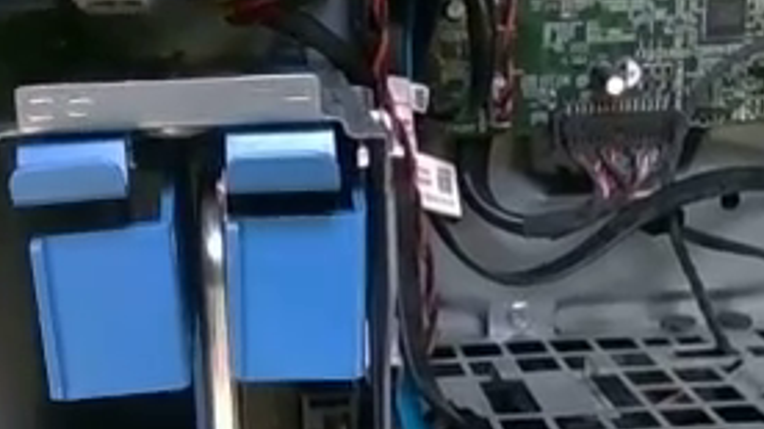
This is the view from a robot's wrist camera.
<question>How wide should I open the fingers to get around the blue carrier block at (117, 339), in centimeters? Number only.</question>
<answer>2.2</answer>
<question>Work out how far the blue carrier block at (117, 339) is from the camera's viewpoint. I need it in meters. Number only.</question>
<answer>0.169</answer>
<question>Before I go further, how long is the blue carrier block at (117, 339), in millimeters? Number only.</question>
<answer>40</answer>
